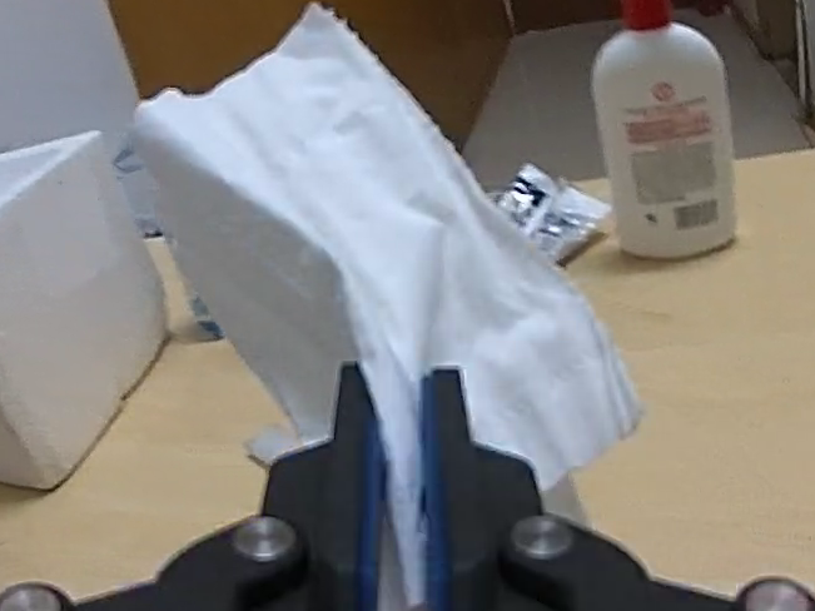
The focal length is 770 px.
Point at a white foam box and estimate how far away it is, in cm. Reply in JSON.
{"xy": [58, 308], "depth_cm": 43.0}
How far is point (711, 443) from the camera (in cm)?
31.8
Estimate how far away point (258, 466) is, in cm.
39.0
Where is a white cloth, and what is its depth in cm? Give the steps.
Position in the image: (329, 228)
Endpoints: (256, 372), (496, 209)
Apparent size = sqrt((496 - 256)^2 + (372 - 209)^2) = 290 px
Actual size: about 5.3 cm
Distance from the camera = focal length * actual size / apparent size = 770 * 5.3 / 290 = 14.1 cm
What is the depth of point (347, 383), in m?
0.105
